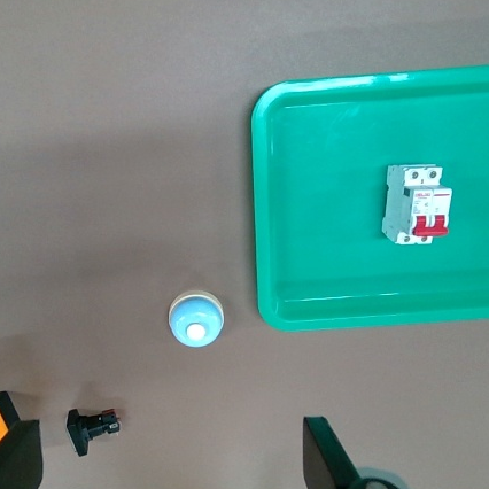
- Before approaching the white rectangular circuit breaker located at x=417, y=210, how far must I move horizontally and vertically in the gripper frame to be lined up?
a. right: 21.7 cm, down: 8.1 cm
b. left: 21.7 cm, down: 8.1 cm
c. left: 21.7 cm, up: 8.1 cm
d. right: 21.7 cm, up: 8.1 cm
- d. right: 21.7 cm, up: 8.1 cm
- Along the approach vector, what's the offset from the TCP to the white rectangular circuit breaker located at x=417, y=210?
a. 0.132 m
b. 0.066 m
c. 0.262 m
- c. 0.262 m
